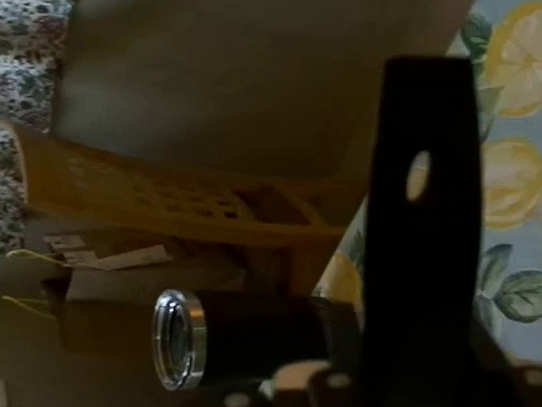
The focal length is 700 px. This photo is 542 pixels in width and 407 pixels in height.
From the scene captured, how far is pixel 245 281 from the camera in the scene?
164.6 centimetres

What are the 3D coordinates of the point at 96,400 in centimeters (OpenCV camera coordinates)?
(-46.9, 53.0, 185.5)

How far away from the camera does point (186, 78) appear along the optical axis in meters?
1.910

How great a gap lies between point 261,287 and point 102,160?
0.461 meters

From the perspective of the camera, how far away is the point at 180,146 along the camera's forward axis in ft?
6.700

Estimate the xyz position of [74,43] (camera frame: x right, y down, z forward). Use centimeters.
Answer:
(-47.6, -38.4, 174.8)

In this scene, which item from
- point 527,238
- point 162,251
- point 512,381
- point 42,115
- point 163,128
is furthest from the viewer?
point 163,128

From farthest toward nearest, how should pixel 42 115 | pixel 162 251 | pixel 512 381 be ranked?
1. pixel 42 115
2. pixel 162 251
3. pixel 512 381

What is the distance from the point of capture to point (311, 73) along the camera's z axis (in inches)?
79.85

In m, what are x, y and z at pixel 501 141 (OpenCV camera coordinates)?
(0.173, -0.046, 0.533)

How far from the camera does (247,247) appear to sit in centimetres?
161.9

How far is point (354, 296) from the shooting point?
688 millimetres

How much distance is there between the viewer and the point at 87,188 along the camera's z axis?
1409 millimetres

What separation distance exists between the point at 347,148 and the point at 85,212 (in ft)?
3.644

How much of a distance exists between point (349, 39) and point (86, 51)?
2.345 ft

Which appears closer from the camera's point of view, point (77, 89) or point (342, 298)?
point (342, 298)

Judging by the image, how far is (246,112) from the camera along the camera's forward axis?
2.041 metres

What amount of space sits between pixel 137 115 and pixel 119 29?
0.252 metres

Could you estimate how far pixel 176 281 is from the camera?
1595mm

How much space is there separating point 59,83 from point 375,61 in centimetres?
88.5

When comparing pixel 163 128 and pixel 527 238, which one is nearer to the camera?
pixel 527 238

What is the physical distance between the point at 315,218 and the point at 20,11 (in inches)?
31.41

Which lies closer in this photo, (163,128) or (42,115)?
(42,115)
